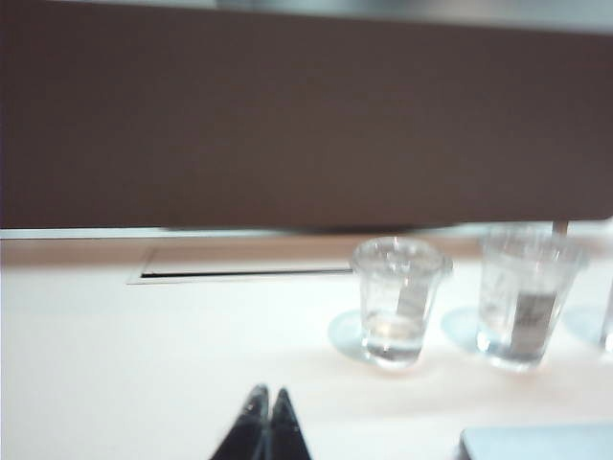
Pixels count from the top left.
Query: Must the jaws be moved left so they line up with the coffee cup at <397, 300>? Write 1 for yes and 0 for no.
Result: 0
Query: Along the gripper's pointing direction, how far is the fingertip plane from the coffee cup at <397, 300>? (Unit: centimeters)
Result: Approximately 26.1 cm.
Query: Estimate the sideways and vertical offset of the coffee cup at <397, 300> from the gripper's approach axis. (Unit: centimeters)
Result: Right 8.5 cm, down 17.4 cm.
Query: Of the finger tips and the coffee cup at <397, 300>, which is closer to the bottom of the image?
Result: The finger tips.
